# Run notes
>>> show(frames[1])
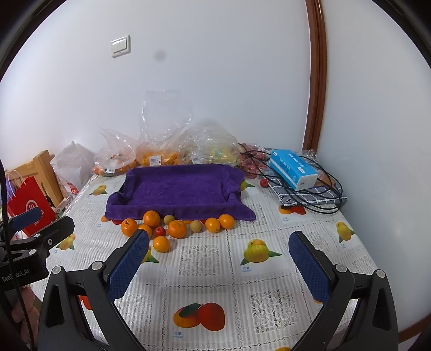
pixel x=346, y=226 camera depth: 34 cm.
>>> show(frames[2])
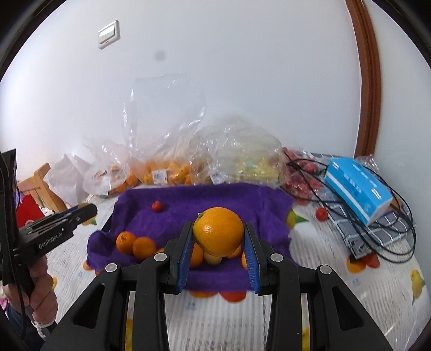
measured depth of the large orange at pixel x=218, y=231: 10 cm.
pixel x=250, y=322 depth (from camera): 15 cm.
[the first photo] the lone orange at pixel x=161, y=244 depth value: 30 cm.
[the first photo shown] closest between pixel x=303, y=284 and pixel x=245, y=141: Pixel x=303, y=284.
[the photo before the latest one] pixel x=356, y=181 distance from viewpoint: 41 cm.
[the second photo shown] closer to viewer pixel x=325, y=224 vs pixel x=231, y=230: Pixel x=231, y=230.
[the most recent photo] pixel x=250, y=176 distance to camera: 34 cm.
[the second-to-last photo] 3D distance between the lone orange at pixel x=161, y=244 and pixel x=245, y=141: 54 cm.
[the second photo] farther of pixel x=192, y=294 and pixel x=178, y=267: Pixel x=192, y=294.
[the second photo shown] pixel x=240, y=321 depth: 16 cm.
